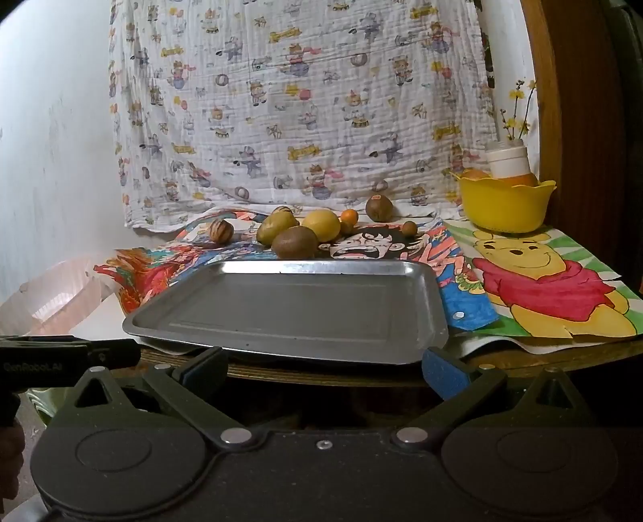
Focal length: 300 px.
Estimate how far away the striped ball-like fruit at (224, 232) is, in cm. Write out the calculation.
Real size ≈ 4.9 cm
Edges: (208, 232), (234, 232)
Apparent size = 234 - 208 = 26 px
Depth = focal length * real size / apparent size = 300 * 4.9 / 26 = 56.5 cm
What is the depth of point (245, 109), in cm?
58.7
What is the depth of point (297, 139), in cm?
60.1
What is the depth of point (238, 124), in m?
0.604
